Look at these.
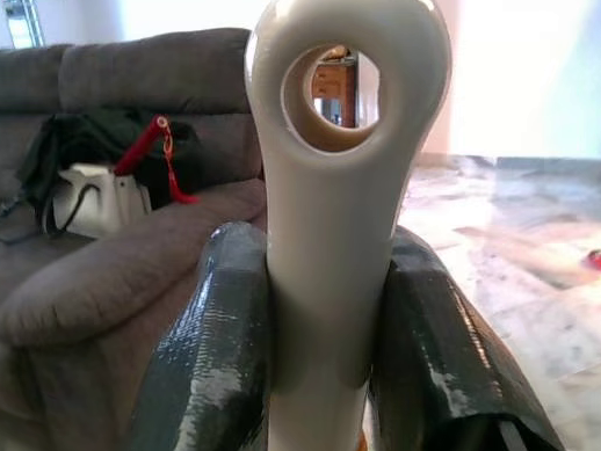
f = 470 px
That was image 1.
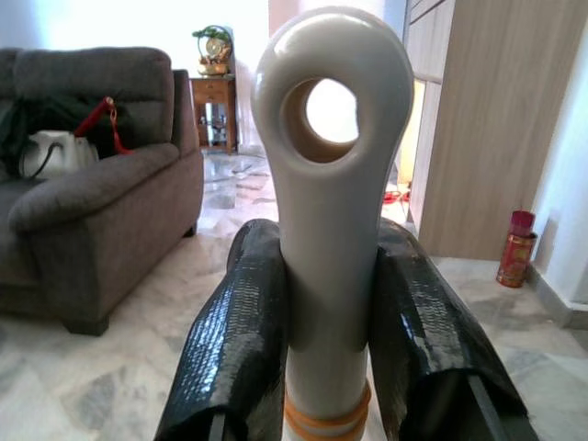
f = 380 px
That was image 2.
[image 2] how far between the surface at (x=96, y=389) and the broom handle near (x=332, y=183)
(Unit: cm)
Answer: 125.1 centimeters.
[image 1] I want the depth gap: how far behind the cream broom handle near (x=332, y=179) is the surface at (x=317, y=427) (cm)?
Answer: 2.4 centimeters.
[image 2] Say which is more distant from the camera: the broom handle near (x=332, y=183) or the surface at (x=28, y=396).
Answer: The surface at (x=28, y=396).
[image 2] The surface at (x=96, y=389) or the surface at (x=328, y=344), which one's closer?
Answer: The surface at (x=328, y=344).
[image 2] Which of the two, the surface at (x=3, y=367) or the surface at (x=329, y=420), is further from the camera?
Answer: The surface at (x=3, y=367).
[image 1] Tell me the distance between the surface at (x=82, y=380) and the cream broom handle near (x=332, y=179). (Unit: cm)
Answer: 89.1 centimeters.
